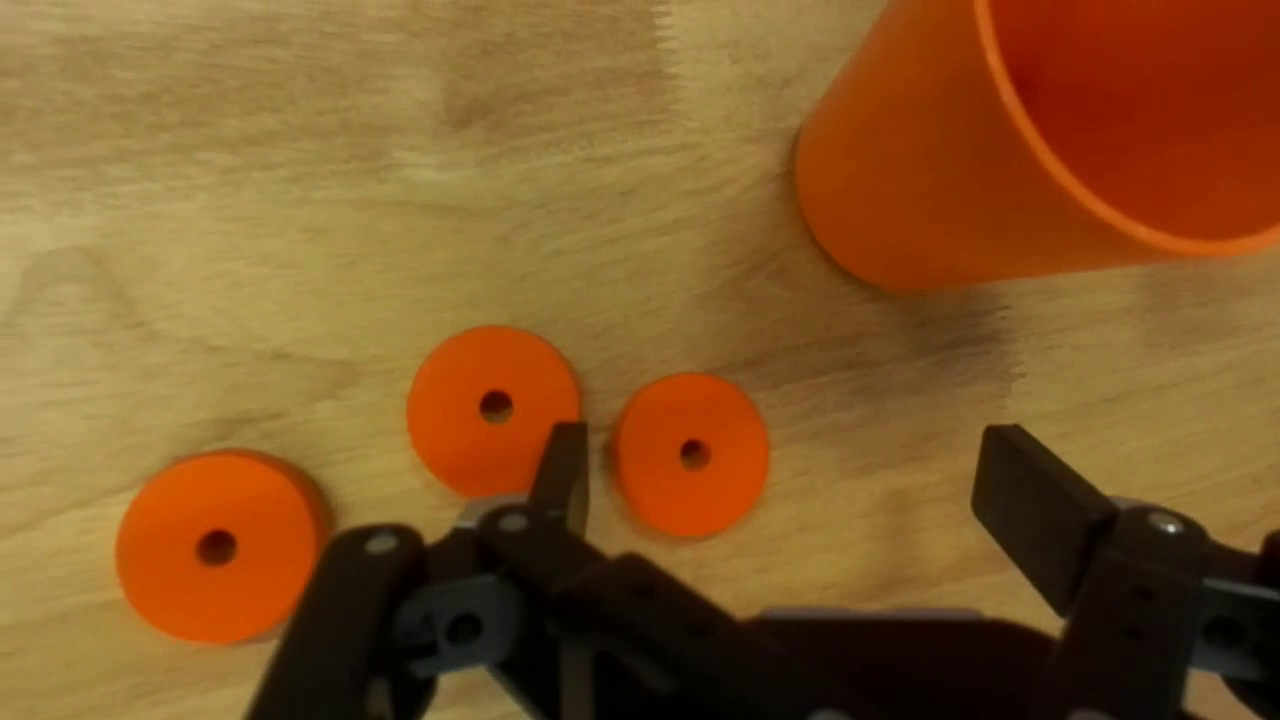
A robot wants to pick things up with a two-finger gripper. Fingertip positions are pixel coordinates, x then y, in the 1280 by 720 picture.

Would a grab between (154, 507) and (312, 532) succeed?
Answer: No

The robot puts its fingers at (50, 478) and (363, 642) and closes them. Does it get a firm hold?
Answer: Yes

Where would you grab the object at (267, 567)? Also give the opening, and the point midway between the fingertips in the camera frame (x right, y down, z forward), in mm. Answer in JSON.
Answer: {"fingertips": [[166, 409], [289, 676]], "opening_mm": 59, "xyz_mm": [-83, 36, 147]}

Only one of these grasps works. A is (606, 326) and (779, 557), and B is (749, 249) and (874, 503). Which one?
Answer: A

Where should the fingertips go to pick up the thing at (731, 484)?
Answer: [[621, 314], [755, 581]]

